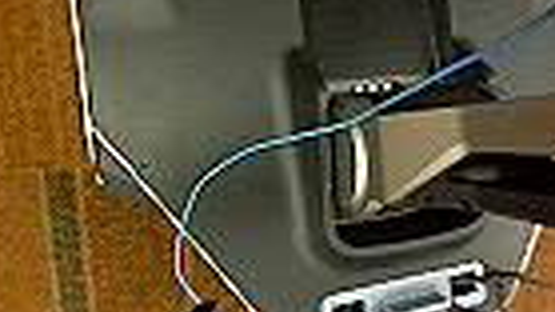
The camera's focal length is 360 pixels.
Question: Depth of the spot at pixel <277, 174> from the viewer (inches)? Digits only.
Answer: 14.9

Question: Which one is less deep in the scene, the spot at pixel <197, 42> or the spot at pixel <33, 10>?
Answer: spot at pixel <197, 42>

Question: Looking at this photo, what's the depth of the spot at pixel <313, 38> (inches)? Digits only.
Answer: 16.7

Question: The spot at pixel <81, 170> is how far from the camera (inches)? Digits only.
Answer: 24.5

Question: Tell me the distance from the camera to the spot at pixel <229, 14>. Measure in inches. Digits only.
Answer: 14.8

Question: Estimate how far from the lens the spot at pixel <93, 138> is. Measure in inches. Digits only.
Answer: 13.9

